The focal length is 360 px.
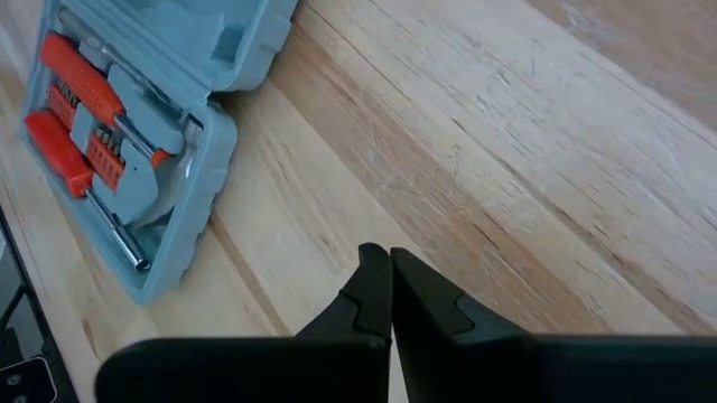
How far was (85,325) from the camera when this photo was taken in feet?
0.944

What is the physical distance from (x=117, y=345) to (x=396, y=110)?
0.265 metres

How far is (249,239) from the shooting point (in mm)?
189

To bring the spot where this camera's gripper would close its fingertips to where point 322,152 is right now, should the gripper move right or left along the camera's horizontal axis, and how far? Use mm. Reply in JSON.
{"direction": "left", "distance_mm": 27}

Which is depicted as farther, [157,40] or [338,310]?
[157,40]

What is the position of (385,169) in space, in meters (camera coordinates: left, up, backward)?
(-0.011, 0.014, -0.148)

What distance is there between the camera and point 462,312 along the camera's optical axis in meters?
0.066

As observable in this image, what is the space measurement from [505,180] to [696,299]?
0.061 m

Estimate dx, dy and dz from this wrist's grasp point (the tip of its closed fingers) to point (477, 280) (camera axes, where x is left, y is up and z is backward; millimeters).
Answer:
(-32, -9, -22)

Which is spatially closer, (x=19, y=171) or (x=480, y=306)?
(x=480, y=306)

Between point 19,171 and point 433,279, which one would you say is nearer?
point 433,279

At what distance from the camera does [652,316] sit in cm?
10.6

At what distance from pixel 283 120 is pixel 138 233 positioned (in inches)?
4.62

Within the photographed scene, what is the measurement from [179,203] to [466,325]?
0.534 feet

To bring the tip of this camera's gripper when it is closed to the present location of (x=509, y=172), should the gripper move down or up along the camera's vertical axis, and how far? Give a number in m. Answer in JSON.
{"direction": "up", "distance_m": 0.029}

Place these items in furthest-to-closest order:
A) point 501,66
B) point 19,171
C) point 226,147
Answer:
1. point 19,171
2. point 226,147
3. point 501,66

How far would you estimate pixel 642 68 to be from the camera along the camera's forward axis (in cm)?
10.5

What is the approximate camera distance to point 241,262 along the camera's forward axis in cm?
19.3

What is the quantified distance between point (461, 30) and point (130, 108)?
17.3 cm

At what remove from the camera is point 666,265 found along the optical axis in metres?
0.104

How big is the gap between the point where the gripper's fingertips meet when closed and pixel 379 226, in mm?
42

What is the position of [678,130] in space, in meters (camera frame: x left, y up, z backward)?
(-0.090, 0.020, -0.101)

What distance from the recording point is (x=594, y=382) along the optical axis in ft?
0.120

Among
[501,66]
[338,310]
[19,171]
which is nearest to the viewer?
[338,310]

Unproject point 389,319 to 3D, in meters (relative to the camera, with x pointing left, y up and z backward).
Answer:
(-0.005, -0.020, -0.064)

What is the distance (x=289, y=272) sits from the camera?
17.6 cm

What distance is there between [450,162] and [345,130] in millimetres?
49
